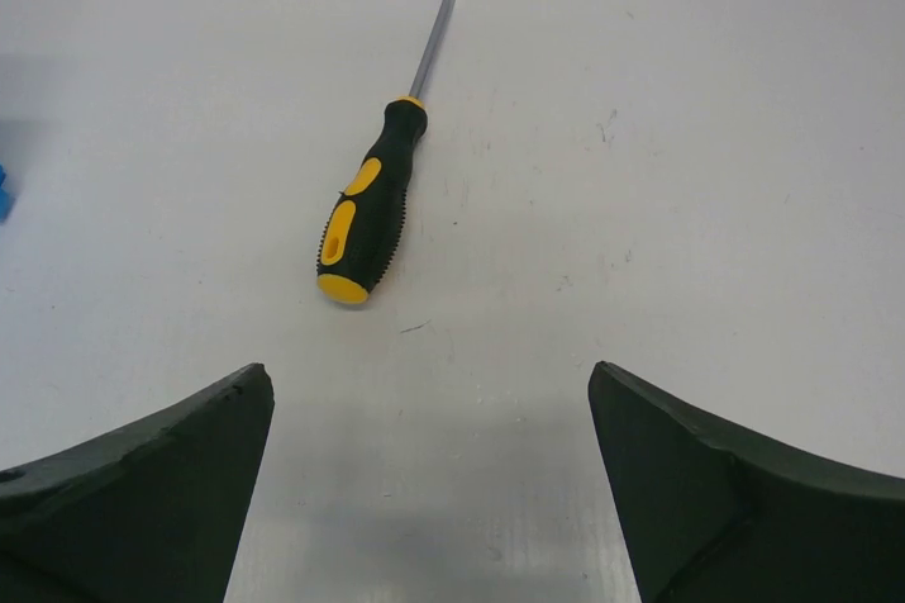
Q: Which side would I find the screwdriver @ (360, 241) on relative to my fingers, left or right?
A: The screwdriver @ (360, 241)? left.
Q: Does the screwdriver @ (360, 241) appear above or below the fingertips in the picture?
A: In the picture, the screwdriver @ (360, 241) is above the fingertips.
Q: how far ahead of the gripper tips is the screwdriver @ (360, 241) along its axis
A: Around 7.4 cm forward.
